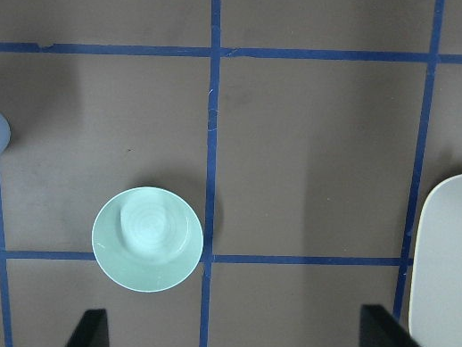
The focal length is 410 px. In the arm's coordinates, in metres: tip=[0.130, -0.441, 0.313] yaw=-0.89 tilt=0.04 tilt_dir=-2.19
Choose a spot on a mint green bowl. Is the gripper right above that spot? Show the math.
Mint green bowl: pixel (146, 238)
Spot straight below the gripper: (209, 177)
Error right in the image ~ -0.075 m
Error up in the image ~ -0.072 m
Image right, in the arm's axes = (cos(yaw), sin(yaw)) = (cos(-0.89), sin(-0.89)) = (0.629, -0.777)
Image up, in the arm's axes = (-sin(yaw), cos(yaw)) = (0.777, 0.629)
Move = error right * image right + error up * image up = -0.075 * (0.629, -0.777) + (-0.072) * (0.777, 0.629) = (-0.103, 0.013) m
New position = tip + move = (0.130, -0.441) + (-0.103, 0.013) = (0.027, -0.428) m
Distance to move = sqrt((-0.103)**2 + 0.013**2) = 0.104 m
Lined up (within 0.02 m)? 0.104 >= 0.02, so no
